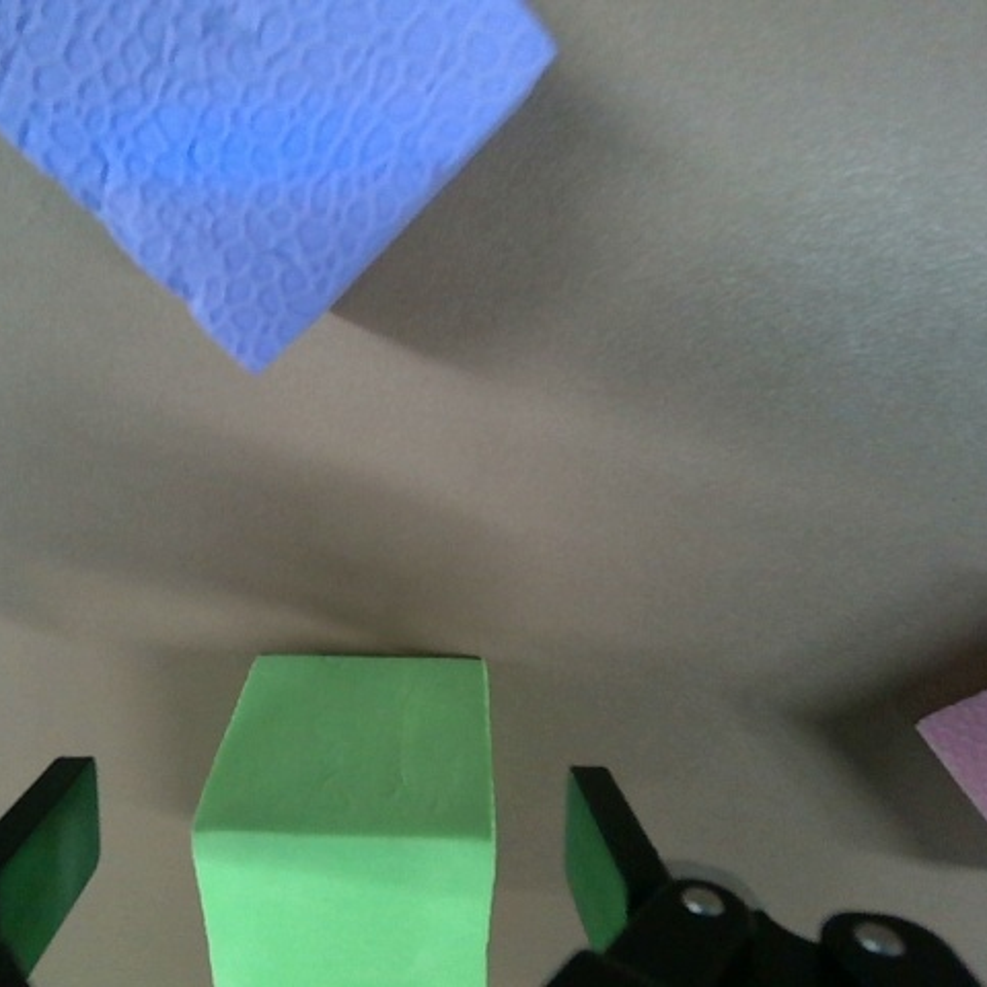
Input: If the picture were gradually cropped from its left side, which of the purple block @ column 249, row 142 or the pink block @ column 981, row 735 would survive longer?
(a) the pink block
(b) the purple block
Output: (a) the pink block
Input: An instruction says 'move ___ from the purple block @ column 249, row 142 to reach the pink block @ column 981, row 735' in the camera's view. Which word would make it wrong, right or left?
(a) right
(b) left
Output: (b) left
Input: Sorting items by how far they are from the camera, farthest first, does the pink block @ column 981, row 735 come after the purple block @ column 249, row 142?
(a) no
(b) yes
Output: (a) no
